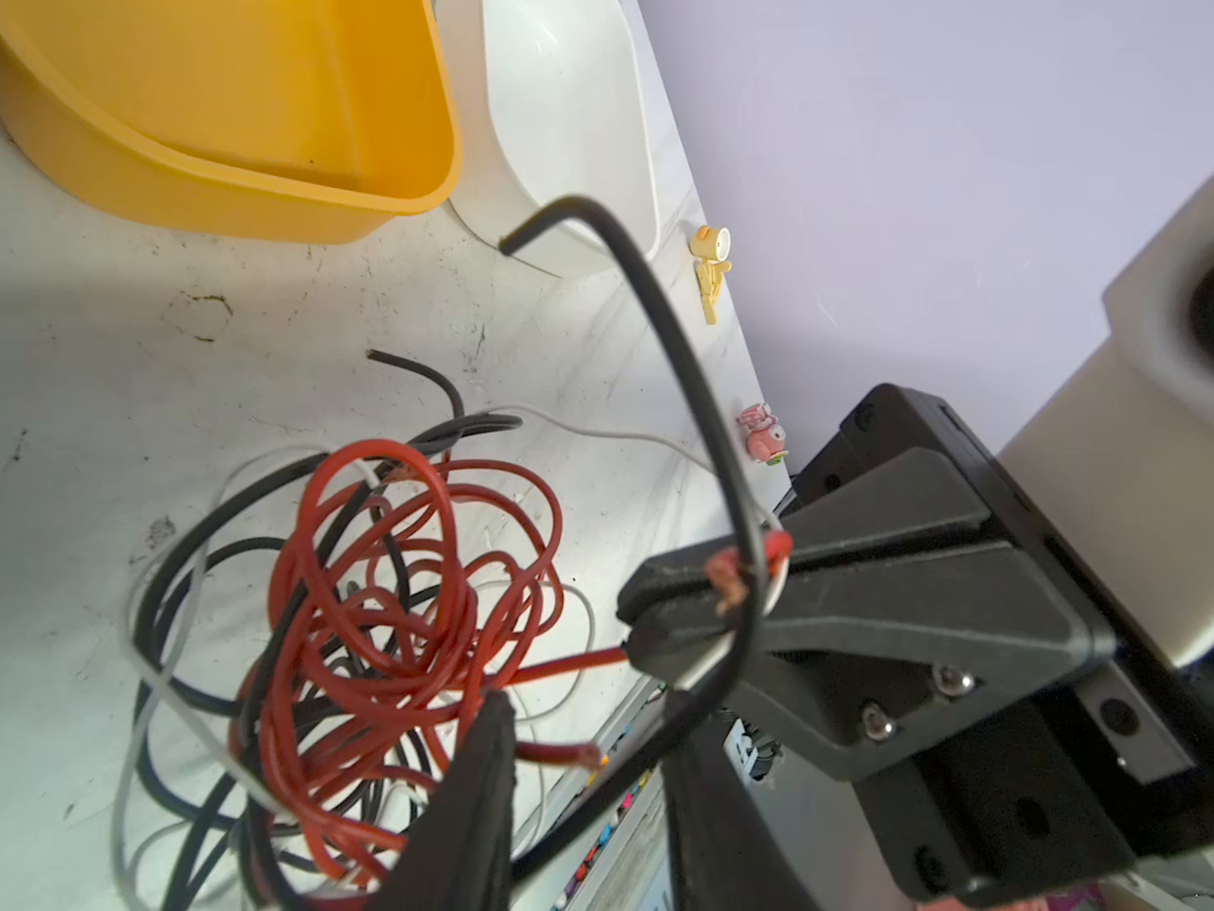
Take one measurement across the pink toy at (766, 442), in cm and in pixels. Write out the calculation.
Actual size ~ 6.1 cm
Endpoints: (749, 407), (777, 463)
Size in the image = sqrt((777 - 749)**2 + (463 - 407)**2) = 63 px
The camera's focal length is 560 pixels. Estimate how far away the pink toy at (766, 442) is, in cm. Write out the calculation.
Depth = focal length * actual size / size in the image = 560 * 6.1 / 63 = 54.2 cm
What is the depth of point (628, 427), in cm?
43.9
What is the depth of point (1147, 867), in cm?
10.3
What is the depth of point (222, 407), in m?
0.225
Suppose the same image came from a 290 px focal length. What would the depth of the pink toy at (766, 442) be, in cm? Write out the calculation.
Depth = focal length * actual size / size in the image = 290 * 6.1 / 63 = 28.1 cm
